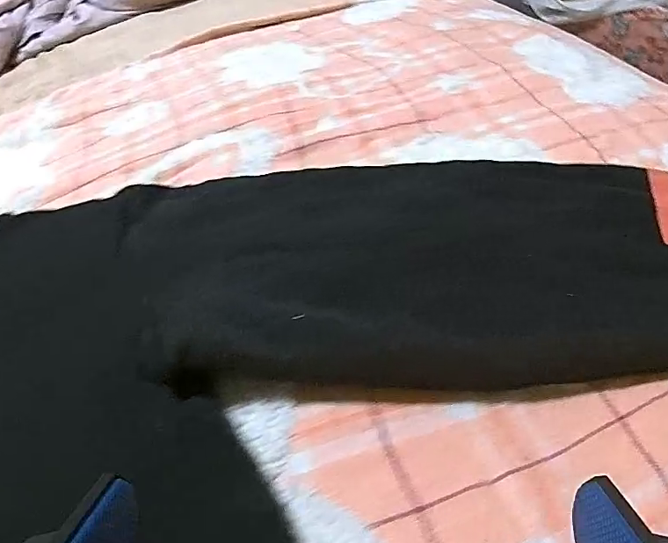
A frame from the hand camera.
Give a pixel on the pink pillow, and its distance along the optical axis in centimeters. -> Pink pillow not visible.
Point to the peach checked blanket. -> column 623, row 459
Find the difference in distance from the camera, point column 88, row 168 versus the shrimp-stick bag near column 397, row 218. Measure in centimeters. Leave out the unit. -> Not in frame.
